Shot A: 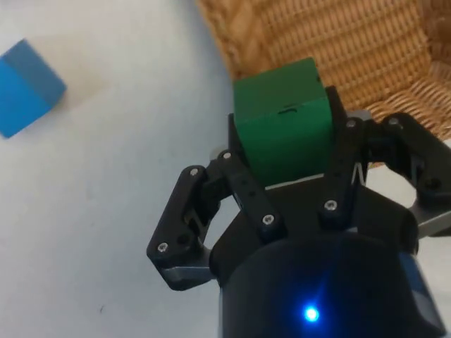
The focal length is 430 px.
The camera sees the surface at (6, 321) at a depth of 21.2 in.
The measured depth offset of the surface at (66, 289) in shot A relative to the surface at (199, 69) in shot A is 5.4 in.
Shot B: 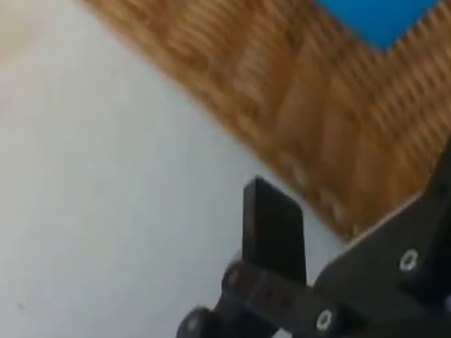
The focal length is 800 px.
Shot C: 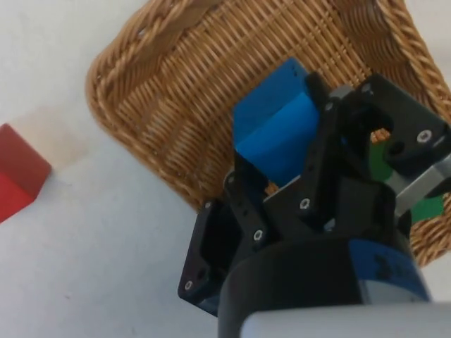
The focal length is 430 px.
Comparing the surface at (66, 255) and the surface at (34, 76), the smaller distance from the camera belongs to the surface at (34, 76).
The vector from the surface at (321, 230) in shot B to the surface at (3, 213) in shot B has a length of 6.6 in.
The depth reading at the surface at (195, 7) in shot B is 12.6 in.
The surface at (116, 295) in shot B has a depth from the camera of 17.9 in.
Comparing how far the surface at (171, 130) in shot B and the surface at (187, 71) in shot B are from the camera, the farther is the surface at (171, 130) in shot B.
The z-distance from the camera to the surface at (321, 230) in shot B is 16.6 in.
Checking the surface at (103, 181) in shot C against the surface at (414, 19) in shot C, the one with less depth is the surface at (414, 19) in shot C.
